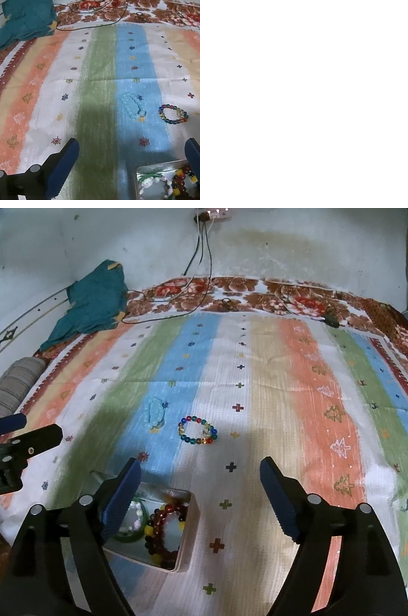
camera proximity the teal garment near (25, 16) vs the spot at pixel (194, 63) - the spot at pixel (194, 63)
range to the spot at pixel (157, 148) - 260mm
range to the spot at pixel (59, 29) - 661mm
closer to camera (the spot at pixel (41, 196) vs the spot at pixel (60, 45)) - the spot at pixel (41, 196)
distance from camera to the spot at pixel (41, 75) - 443mm
